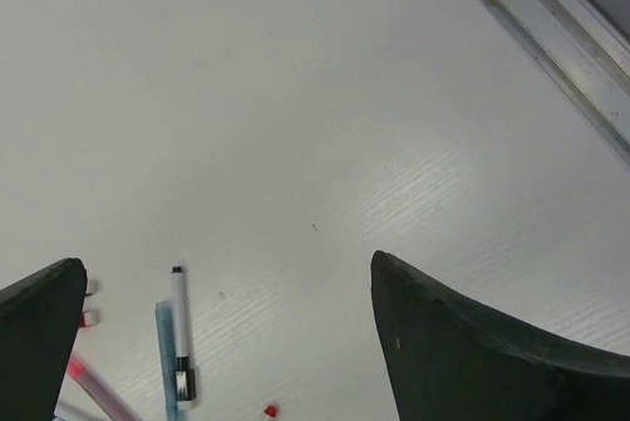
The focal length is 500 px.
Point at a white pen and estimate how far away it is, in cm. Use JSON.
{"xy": [183, 370], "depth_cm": 38.7}
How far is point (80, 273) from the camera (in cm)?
14.7
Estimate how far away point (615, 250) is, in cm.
32.0
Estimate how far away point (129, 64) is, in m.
0.450
